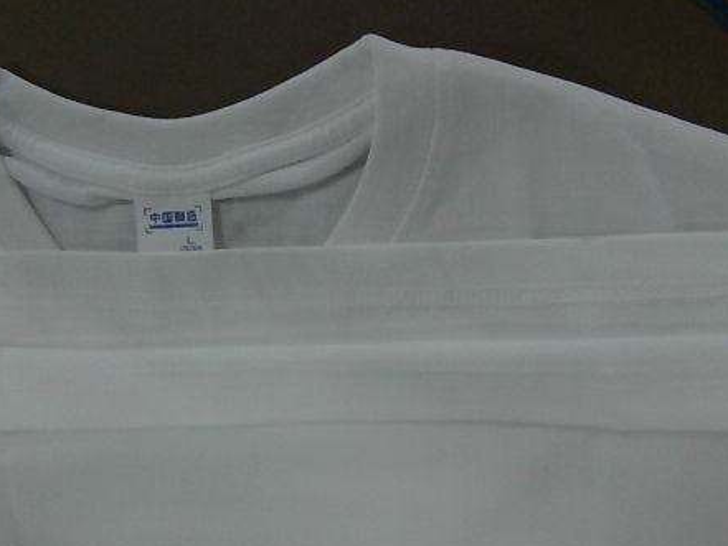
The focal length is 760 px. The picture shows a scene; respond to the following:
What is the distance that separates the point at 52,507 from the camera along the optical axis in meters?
0.32

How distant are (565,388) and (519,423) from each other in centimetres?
2.1

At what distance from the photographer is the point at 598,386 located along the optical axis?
269 mm

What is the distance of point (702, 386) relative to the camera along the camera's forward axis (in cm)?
26.3

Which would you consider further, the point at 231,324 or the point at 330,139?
the point at 231,324

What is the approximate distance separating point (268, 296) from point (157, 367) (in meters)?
0.06

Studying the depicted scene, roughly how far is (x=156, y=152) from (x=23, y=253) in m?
0.07

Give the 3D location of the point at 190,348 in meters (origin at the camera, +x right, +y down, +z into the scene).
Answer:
(-0.067, 0.029, 0.299)

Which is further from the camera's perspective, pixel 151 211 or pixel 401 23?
pixel 151 211

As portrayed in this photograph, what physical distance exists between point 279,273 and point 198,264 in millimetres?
32

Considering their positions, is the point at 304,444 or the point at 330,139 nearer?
the point at 330,139

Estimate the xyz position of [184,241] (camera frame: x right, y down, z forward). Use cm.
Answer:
(-6.8, -1.2, 28.8)

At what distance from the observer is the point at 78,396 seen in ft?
1.01

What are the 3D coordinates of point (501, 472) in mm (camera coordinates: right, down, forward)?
(50, 73, 285)

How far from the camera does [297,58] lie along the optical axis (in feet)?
0.87

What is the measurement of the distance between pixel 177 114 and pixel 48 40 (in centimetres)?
5.7

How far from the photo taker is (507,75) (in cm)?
25.3

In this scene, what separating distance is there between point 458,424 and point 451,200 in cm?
8.2

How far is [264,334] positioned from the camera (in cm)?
29.0

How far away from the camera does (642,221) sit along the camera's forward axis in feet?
0.84

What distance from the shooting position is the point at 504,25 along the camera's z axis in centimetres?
25.0
